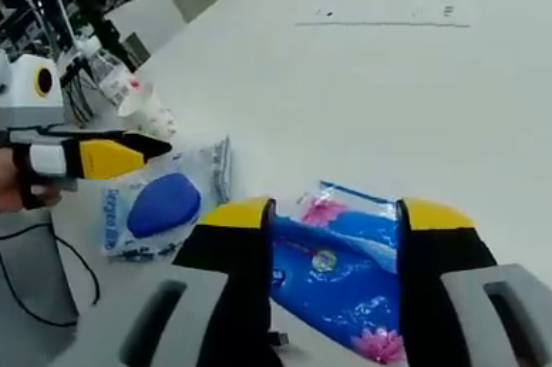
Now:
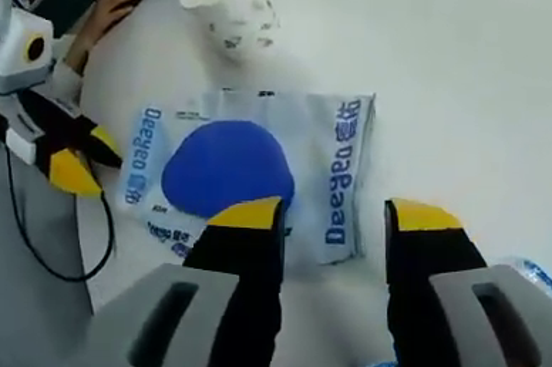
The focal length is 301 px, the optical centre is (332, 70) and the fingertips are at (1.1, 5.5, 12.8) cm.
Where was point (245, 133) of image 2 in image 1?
[171, 180]
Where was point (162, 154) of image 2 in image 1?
[124, 212]
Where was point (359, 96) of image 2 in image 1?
[221, 140]
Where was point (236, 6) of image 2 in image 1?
[151, 110]
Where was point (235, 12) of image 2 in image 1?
[151, 114]
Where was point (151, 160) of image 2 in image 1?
[117, 219]
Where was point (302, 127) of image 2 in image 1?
[199, 166]
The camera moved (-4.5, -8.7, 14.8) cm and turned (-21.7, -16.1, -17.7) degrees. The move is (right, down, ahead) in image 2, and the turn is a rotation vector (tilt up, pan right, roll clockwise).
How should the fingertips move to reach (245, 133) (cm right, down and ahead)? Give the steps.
Match in image 1: (171, 180)
Lens distortion: too large to triangulate
Estimated depth ≈ 19.8 cm
Right of the camera ≈ -6.0 cm
Down from the camera ≈ 4.3 cm
From the fingertips = (right, down, depth) - fingertips = (-6.0, 4.3, 19.8) - (1.1, 5.5, 12.8) = (-7.1, -1.2, 7.0) cm
Is that point where the fingertips would close? no
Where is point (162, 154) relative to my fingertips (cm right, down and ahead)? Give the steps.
Match in image 1: (124, 212)
Lens distortion: too large to triangulate
Estimated depth ≈ 21.0 cm
Right of the camera ≈ -13.8 cm
Down from the camera ≈ 6.8 cm
From the fingertips = (right, down, depth) - fingertips = (-13.8, 6.8, 21.0) - (1.1, 5.5, 12.8) = (-14.9, 1.3, 8.2) cm
Is that point where the fingertips would close? no
